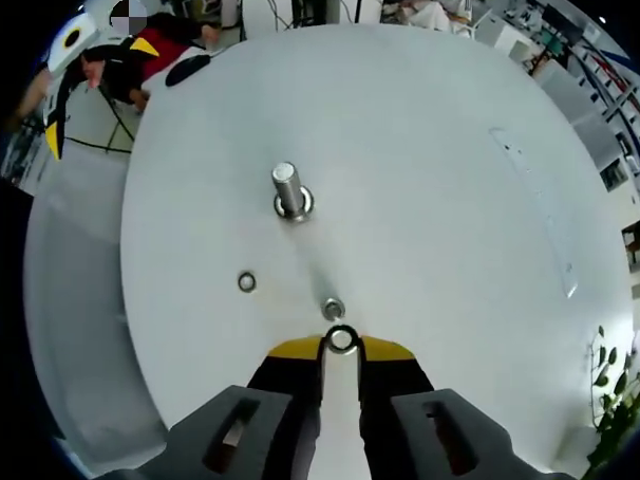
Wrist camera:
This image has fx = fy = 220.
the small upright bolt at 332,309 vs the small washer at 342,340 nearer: small washer
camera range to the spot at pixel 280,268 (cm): 20
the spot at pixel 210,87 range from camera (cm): 29
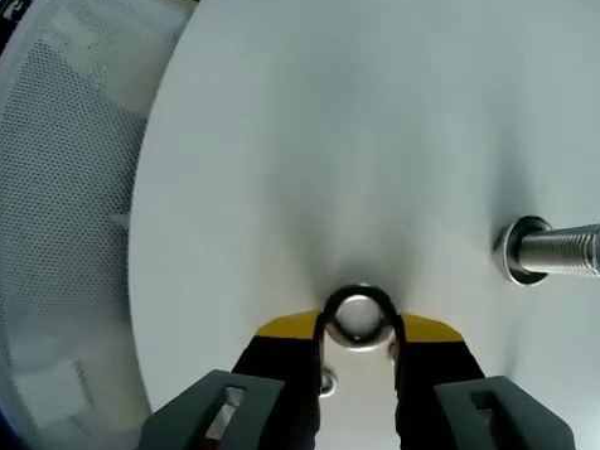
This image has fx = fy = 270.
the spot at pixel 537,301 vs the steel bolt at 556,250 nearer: steel bolt at 556,250
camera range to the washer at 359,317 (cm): 12
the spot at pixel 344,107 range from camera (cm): 13
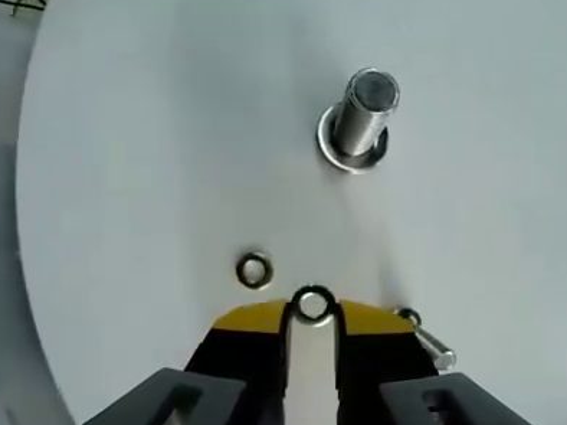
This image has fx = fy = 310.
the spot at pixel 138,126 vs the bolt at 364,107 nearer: bolt at 364,107
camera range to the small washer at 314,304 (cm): 13
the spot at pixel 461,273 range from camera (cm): 15
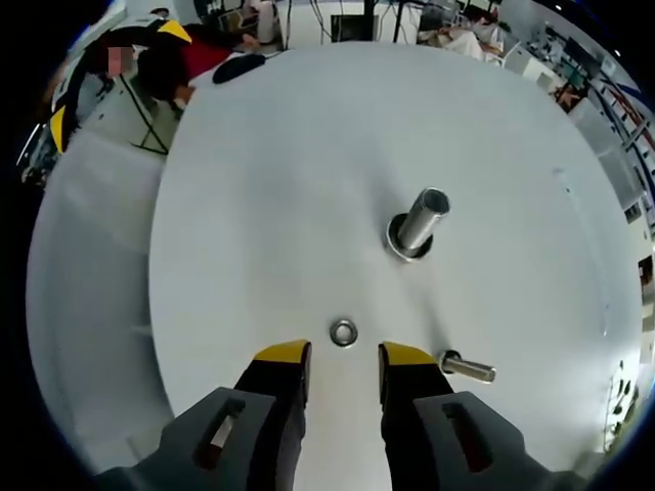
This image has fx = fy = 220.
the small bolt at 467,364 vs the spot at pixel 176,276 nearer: small bolt at 467,364
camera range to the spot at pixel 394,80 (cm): 25
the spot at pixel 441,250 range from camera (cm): 16
